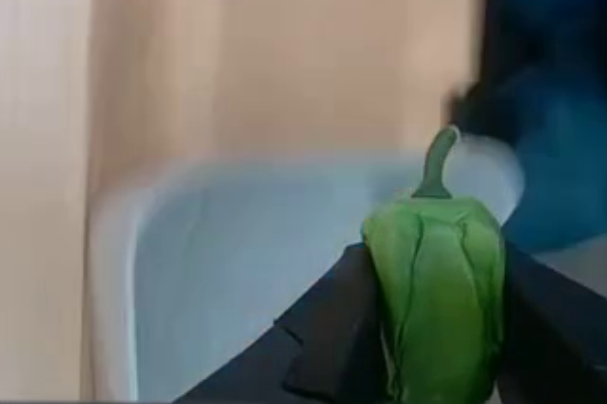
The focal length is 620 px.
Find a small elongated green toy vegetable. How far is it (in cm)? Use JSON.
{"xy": [433, 239], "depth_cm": 9.0}
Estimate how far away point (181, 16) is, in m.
0.23
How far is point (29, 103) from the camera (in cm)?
20.1
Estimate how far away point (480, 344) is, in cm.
9.0
